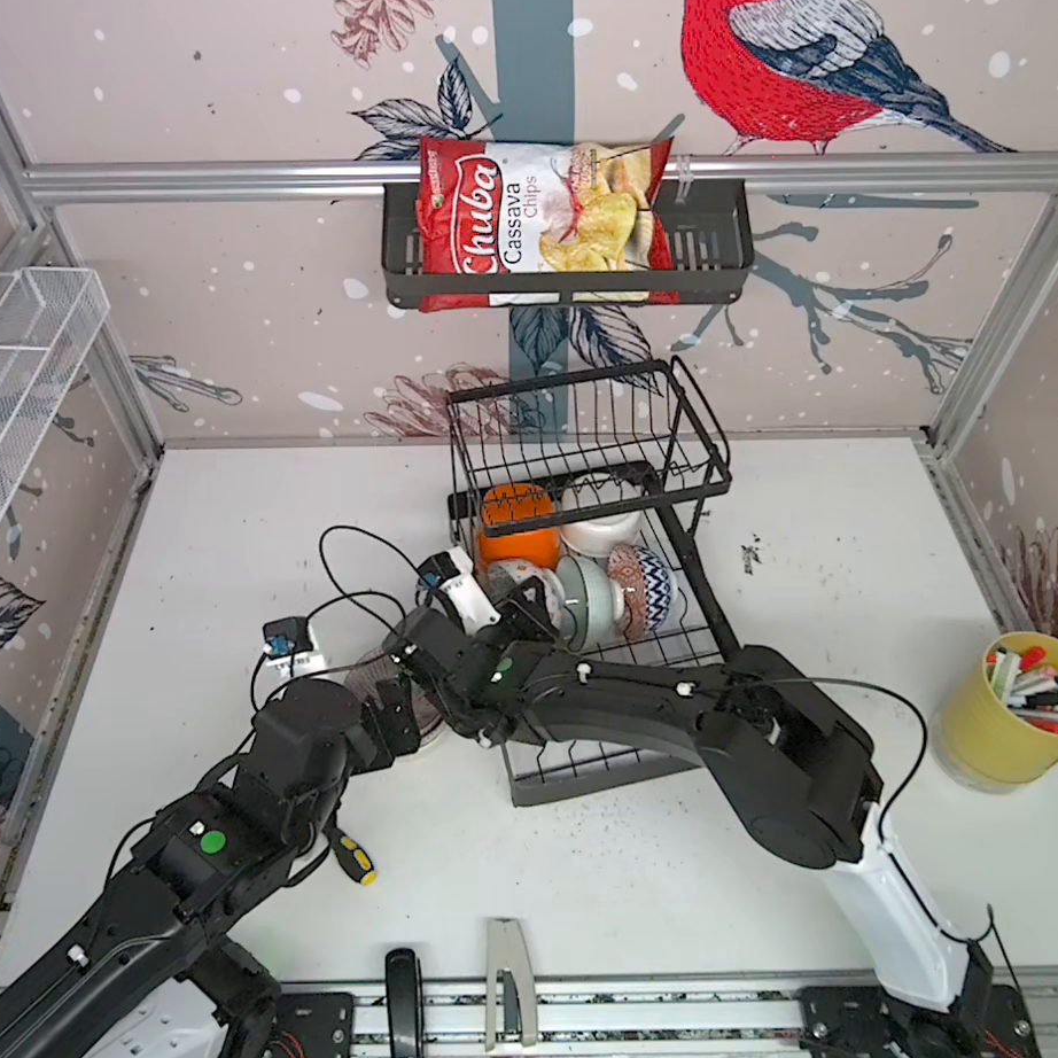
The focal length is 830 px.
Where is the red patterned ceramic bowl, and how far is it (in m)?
(645, 584), 0.932 m
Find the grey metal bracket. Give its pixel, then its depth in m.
(506, 940), 0.780 m
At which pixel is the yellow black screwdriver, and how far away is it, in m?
(349, 854), 0.835 m
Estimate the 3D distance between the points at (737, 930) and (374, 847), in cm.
37.0
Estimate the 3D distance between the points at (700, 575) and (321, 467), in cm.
57.1
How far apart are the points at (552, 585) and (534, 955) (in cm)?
37.2
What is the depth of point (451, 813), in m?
0.89
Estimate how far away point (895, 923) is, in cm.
59.7
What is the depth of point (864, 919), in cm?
60.2
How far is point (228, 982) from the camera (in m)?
0.66
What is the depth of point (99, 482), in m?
1.18
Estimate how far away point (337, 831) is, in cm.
86.2
